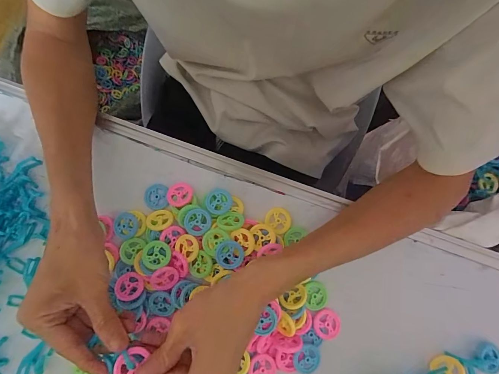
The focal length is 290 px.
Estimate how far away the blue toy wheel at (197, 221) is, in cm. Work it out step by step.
Edge pixels: (182, 222), (211, 222)
Physical span ≈ 3.2 cm
Span in pixels = 211 - 182 = 29 px
Distance from the camera = focal length * physical span / span in pixels = 290 * 3.2 / 29 = 32.0 cm
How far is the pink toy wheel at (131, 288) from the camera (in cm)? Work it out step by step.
Edge pixels: (113, 287), (144, 287)
Physical span ≈ 3.3 cm
Span in pixels = 144 - 113 = 31 px
Distance from the camera = focal length * physical span / span in pixels = 290 * 3.3 / 31 = 30.9 cm
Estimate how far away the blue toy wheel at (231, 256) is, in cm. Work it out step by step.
Edge pixels: (214, 254), (244, 254)
Physical span ≈ 3.1 cm
Span in pixels = 244 - 214 = 30 px
Distance from the camera = focal length * physical span / span in pixels = 290 * 3.1 / 30 = 30.0 cm
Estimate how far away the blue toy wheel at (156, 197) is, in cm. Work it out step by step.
Edge pixels: (155, 183), (155, 210)
Physical span ≈ 3.1 cm
Span in pixels = 210 - 183 = 27 px
Distance from the camera = focal length * physical span / span in pixels = 290 * 3.1 / 27 = 33.3 cm
